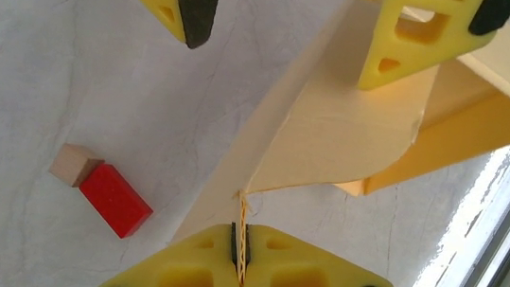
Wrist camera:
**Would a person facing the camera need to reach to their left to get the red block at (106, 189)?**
no

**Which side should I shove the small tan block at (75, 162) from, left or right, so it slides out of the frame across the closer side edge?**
right

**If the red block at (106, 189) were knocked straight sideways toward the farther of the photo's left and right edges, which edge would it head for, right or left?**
right

